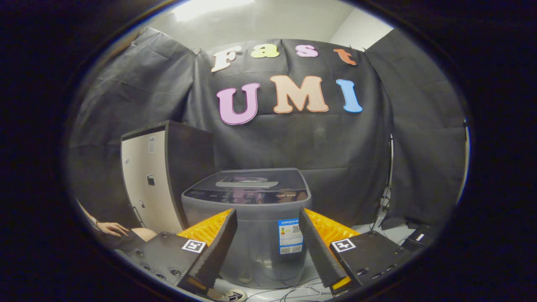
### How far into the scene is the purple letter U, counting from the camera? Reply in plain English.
Around 79.5 centimetres.

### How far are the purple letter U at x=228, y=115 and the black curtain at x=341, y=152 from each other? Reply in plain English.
I'd say 73.9 centimetres.

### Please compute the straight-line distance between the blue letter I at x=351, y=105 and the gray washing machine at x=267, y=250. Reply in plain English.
Approximately 94.7 centimetres.

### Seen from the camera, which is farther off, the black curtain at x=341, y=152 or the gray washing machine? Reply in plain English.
The black curtain is farther.

